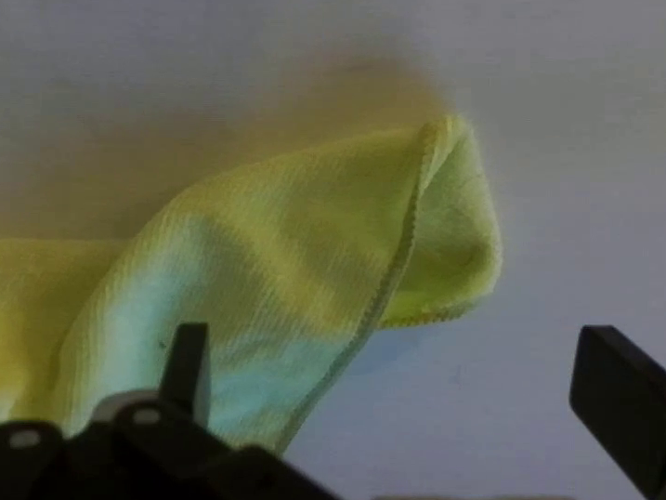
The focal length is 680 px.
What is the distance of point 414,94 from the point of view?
0.246 metres

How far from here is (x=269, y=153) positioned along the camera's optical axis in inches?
9.81

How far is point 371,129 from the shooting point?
0.249m

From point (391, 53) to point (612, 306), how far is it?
0.421 ft

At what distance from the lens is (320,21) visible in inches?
9.35

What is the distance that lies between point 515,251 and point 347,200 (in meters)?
0.071

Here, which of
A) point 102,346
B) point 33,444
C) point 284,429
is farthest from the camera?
point 284,429

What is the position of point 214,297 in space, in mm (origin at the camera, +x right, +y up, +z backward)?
(-42, -17, -239)

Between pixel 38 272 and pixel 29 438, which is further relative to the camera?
pixel 38 272

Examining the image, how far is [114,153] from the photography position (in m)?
0.245

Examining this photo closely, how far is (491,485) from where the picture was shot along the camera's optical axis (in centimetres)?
29.3

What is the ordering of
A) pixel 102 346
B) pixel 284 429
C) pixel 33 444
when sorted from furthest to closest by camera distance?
pixel 284 429, pixel 102 346, pixel 33 444

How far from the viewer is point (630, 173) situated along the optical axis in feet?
0.846

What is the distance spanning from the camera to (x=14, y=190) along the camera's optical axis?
247 millimetres

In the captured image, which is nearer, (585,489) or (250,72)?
(250,72)

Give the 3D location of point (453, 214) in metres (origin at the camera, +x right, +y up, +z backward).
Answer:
(0.042, 0.013, -0.244)

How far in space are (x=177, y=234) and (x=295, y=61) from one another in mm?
74

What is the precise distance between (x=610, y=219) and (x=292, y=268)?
0.120m

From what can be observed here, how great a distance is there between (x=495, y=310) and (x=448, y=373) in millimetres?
31

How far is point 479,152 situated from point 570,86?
1.47 inches

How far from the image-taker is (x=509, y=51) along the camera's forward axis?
0.801 feet

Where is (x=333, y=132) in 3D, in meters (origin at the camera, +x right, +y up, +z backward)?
(0.000, 0.043, -0.248)
